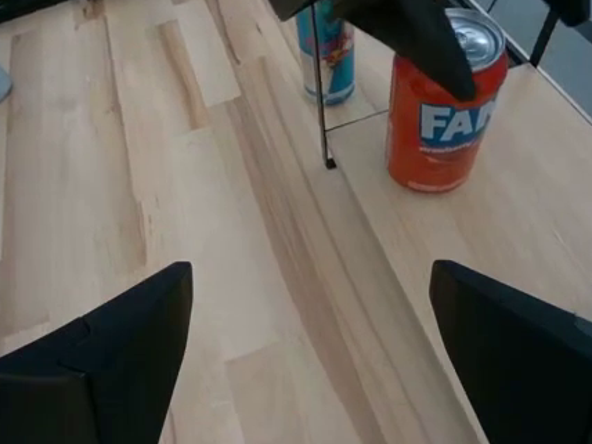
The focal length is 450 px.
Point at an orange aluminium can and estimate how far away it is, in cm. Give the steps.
Position in the image: (436, 123)
Endpoints: (393, 81), (490, 117)
Span in the image = sqrt((490 - 393)^2 + (117 - 81)^2) = 103 px
Physical span: about 6.3 cm
Depth = focal length * physical span / span in the image = 450 * 6.3 / 103 = 27.5 cm
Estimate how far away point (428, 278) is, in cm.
30.8
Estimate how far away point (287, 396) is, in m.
0.323
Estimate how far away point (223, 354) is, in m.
0.345
